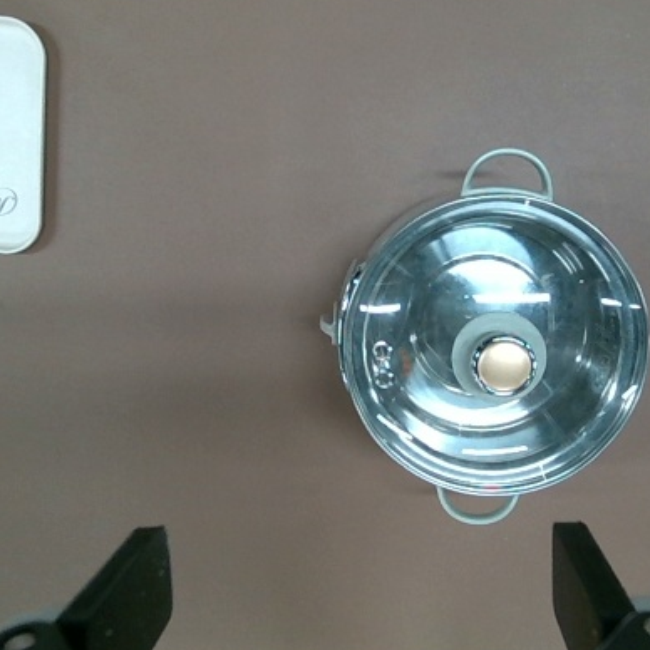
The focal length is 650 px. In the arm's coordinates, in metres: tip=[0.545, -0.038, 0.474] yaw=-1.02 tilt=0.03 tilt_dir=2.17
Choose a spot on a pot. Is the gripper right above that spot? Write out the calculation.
Pot: at (488, 330)
Where the gripper would land: (401, 315)
Offset right in the picture ≈ 0.067 m
Offset up in the picture ≈ -0.002 m
Picture right, in the arm's axes = (cos(yaw), sin(yaw)) = (cos(-1.02), sin(-1.02)) = (0.523, -0.852)
Picture up, in the arm's axes = (-sin(yaw), cos(yaw)) = (0.852, 0.523)
Move = offset right * picture right + offset up * picture up = 0.067 * (0.523, -0.852) + (-0.002) * (0.852, 0.523) = (0.033, -0.058) m
New position = tip + move = (0.545, -0.038) + (0.033, -0.058) = (0.578, -0.096) m
Distance to move = sqrt(0.033^2 + (-0.058)^2) = 0.067 m
Lined up (within 0.02 m)? 0.067 >= 0.02, so no
